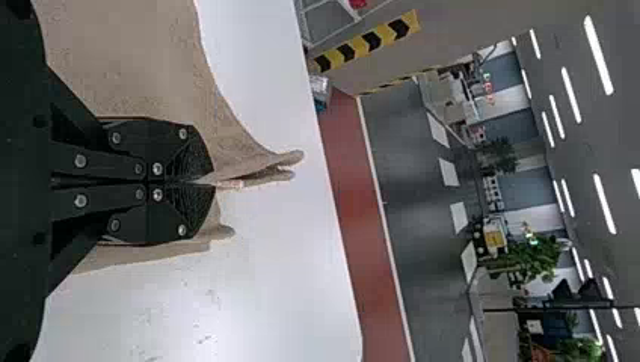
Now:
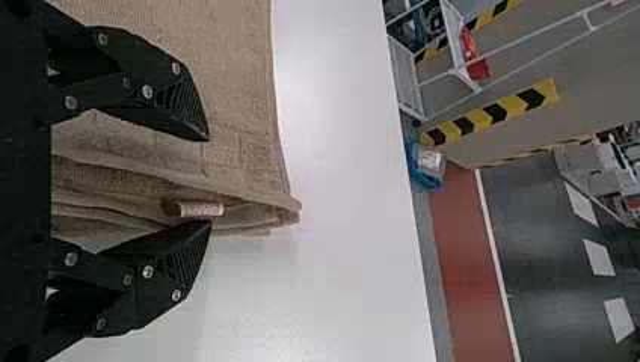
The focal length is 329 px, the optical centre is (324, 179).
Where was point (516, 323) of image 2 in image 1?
[389, 223]
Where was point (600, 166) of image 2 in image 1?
[452, 99]
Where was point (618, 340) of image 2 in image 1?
[457, 232]
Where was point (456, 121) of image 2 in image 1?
[339, 48]
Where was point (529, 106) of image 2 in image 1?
[397, 35]
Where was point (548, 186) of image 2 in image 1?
[415, 114]
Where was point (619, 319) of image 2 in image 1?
[459, 217]
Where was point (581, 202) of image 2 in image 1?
[438, 129]
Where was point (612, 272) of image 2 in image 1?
[457, 183]
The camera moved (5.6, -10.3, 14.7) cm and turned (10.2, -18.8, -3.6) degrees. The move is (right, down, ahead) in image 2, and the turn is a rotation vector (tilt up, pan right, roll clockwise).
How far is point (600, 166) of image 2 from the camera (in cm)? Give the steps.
Same point in image 1: (452, 99)
Lens distortion: small
With the camera's turn undone = (452, 99) rotated by (-10.2, 18.8, 3.6) degrees = (599, 163)
Disparity in y = 163 - 166 = -3 px, too small to triangulate
Depth by eye: about 534.8 cm
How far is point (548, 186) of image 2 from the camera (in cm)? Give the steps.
Same point in image 1: (415, 114)
Lens distortion: small
With the camera's turn undone = (415, 114) rotated by (-10.2, 18.8, 3.6) degrees = (548, 179)
Disparity in y = 179 - 186 = -7 px, too small to triangulate
Depth by eye: about 467.1 cm
